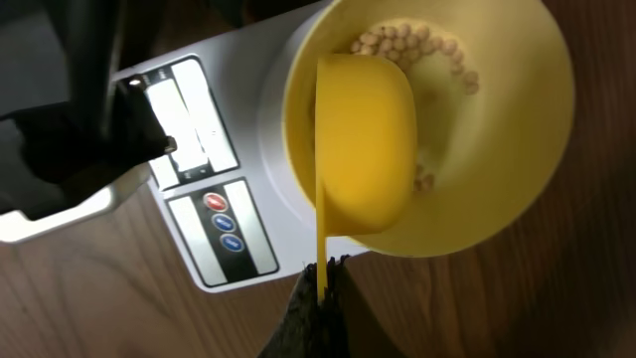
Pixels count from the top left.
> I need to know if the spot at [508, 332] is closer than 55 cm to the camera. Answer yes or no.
yes
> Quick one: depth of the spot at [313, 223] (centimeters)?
Roughly 20.2 cm.
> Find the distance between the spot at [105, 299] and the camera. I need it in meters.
Estimated at 0.236 m.
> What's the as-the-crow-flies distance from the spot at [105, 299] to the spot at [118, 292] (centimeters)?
They're about 1.2 cm apart.
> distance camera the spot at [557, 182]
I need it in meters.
Estimated at 0.232 m.
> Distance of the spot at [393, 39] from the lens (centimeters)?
Looks like 17.1 cm.
